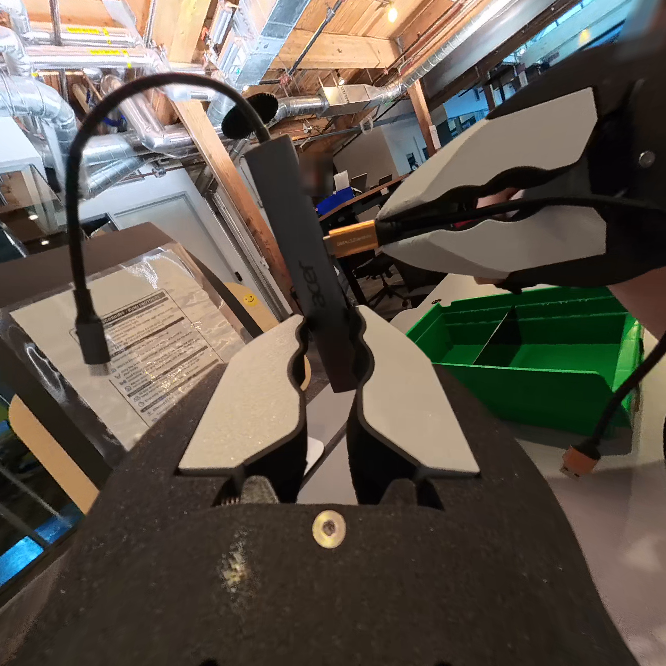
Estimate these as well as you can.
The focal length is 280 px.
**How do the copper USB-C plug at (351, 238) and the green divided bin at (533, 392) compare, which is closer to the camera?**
The copper USB-C plug.

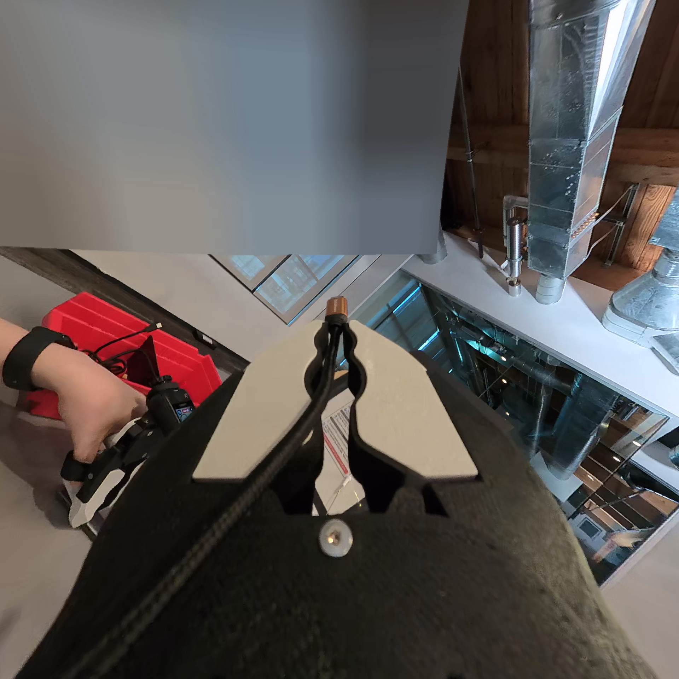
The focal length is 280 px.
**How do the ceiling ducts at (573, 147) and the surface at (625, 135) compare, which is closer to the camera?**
The ceiling ducts at (573, 147).

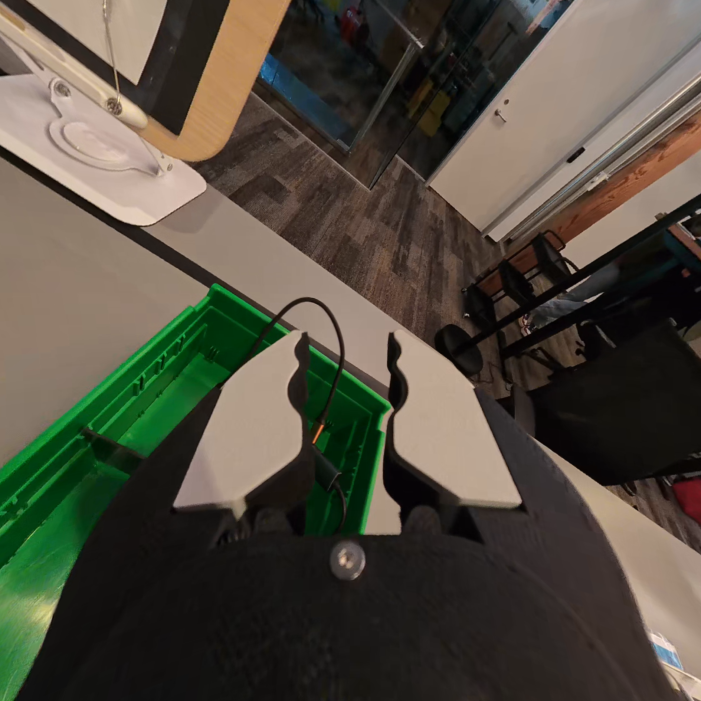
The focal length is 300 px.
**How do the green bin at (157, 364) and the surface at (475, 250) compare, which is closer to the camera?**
The green bin at (157, 364).

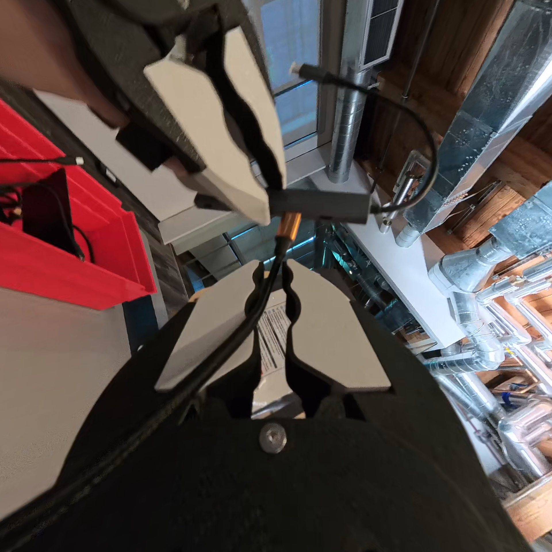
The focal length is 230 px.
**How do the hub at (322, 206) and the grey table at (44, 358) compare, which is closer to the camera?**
The hub.

